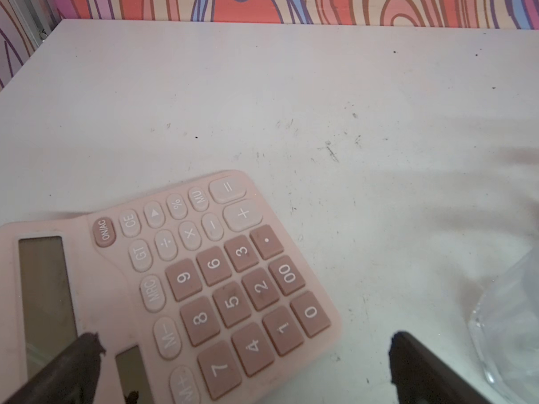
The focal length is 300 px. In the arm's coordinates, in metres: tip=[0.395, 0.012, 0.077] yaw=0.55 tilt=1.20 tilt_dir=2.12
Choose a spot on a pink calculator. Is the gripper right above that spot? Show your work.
Pink calculator: at (181, 272)
Going straight down, the gripper lands at: (240, 384)
Offset right in the image ~ -0.031 m
Offset up in the image ~ 0.046 m
Image right, in the arm's axes = (cos(yaw), sin(yaw)) = (cos(0.55), sin(0.55)) = (0.853, 0.523)
Image up, in the arm's axes = (-sin(yaw), cos(yaw)) = (-0.523, 0.853)
Move = offset right * image right + offset up * image up = -0.031 * (0.853, 0.523) + 0.046 * (-0.523, 0.853) = (-0.051, 0.023) m
New position = tip + move = (0.395, 0.012) + (-0.051, 0.023) = (0.344, 0.035) m
Distance to move = sqrt((-0.051)**2 + 0.023**2) = 0.056 m
Lined up (within 0.02 m)? 0.056 >= 0.02, so no
